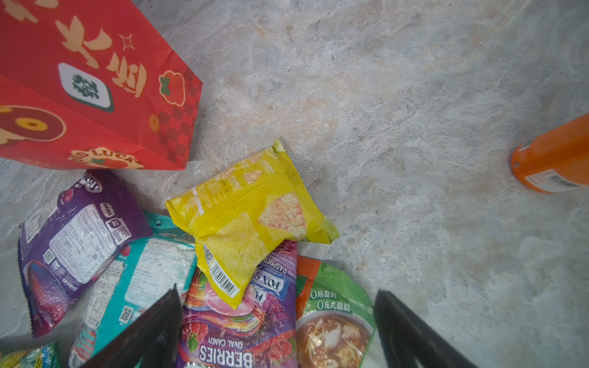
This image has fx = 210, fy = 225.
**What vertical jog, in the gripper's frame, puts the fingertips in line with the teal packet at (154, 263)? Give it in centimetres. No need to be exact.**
down by 7 centimetres

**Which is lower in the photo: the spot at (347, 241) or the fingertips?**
the fingertips

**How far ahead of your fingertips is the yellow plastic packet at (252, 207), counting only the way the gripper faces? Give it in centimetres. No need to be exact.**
9 centimetres

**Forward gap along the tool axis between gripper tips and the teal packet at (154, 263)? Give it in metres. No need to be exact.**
0.09 metres

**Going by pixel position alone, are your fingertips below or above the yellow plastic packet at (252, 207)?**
below

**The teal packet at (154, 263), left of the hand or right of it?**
left

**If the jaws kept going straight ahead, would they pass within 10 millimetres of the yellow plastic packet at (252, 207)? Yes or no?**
no

